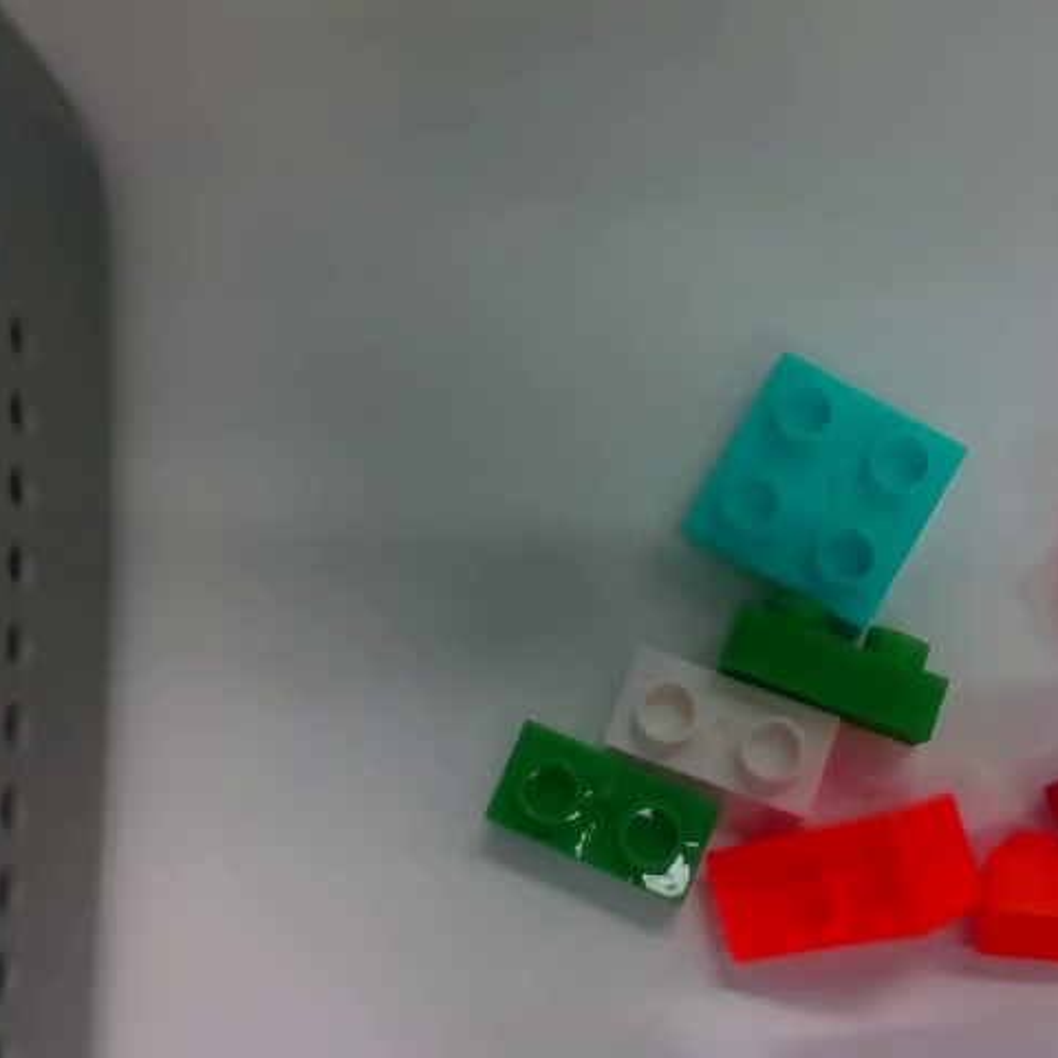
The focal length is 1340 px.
### Quick check: width of the white block? Answer in mm. A rough figure will do.
~15 millimetres

### How long is the white block please? Answer in mm. A rough figure will do.
~30 millimetres

### distance from camera to the white block? Answer in mm. A rough figure will do.
~189 millimetres

